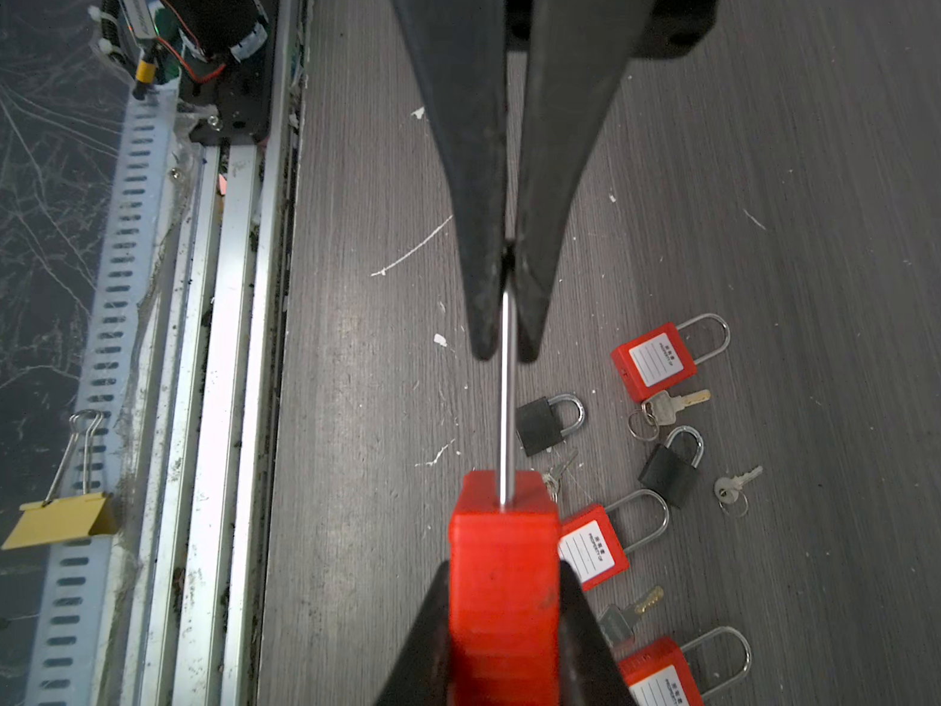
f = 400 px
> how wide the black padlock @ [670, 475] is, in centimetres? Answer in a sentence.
To fit around the black padlock @ [670, 475], the fingers should spread 3.4 cm.
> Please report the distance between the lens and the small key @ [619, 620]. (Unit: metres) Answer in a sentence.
In camera coordinates, the small key @ [619, 620] has a depth of 0.263 m.
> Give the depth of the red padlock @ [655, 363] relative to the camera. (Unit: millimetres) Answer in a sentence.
The red padlock @ [655, 363] sits 283 mm from the camera.
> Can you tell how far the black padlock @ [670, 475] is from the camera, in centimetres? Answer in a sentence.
Looking through the camera, the black padlock @ [670, 475] is about 27.4 cm away.
